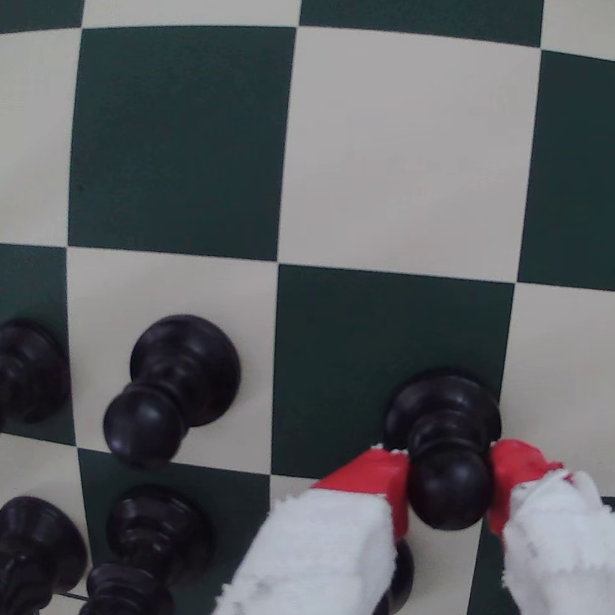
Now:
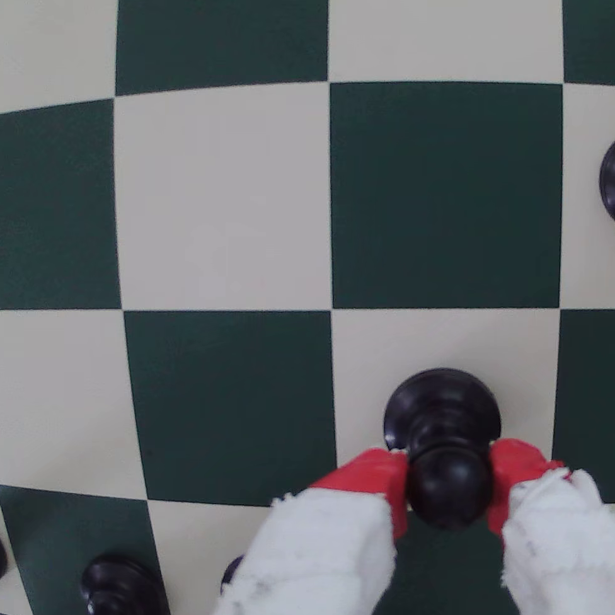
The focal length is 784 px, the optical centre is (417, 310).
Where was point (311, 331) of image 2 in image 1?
[271, 51]
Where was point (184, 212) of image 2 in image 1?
out of view
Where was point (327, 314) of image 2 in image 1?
[291, 33]
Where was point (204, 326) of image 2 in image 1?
[160, 44]
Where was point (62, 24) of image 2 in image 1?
out of view
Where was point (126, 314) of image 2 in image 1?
[84, 34]
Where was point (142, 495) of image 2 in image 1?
[62, 243]
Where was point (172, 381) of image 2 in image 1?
[116, 105]
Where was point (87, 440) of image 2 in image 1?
[16, 177]
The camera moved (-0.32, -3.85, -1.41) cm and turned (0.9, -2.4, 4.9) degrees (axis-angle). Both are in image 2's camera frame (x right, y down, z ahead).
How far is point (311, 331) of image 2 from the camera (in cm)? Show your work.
Match in image 1: (271, 51)
Lens distortion: too large to triangulate
Depth ≈ 12.5 cm
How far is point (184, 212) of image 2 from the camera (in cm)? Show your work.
Match in image 1: out of view, so can't triangulate
Depth ≈ 12.0 cm
